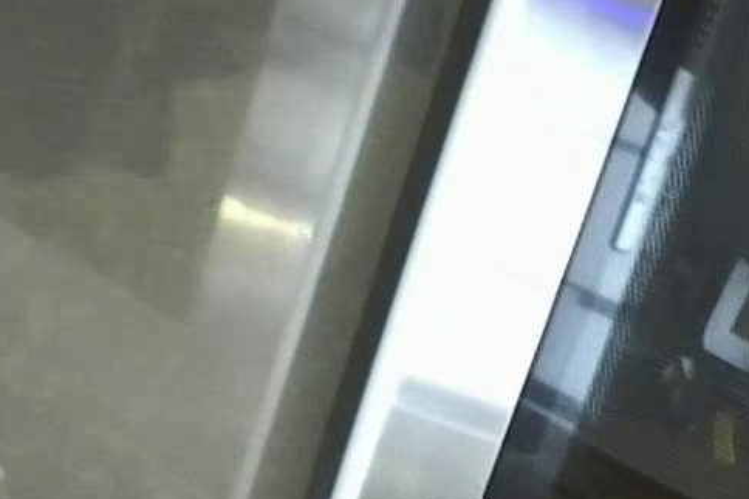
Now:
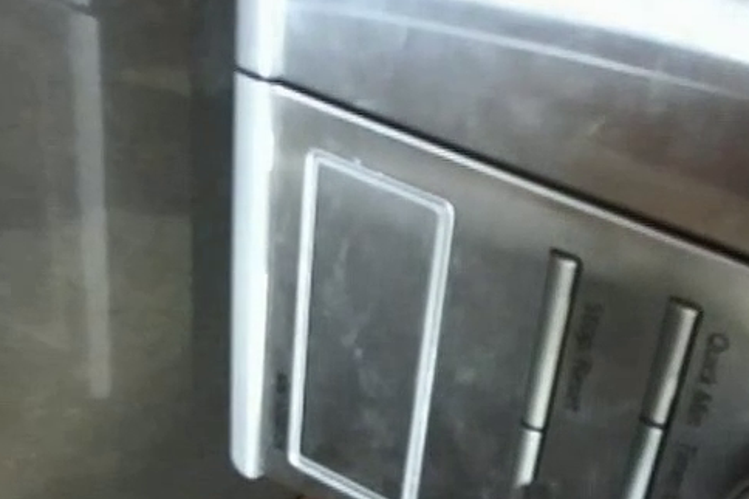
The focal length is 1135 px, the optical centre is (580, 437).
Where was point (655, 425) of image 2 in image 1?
out of view
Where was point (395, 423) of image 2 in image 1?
out of view
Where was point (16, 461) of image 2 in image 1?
out of view
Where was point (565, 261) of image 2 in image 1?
out of view
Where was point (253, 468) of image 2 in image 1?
out of view
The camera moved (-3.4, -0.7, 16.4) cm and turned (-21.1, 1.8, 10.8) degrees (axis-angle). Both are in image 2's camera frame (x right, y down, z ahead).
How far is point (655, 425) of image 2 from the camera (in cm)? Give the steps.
Same point in image 1: out of view, so can't triangulate
Depth by eye: about 19.0 cm
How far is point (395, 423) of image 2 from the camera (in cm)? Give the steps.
Same point in image 1: out of view, so can't triangulate
Depth by eye: about 22.2 cm
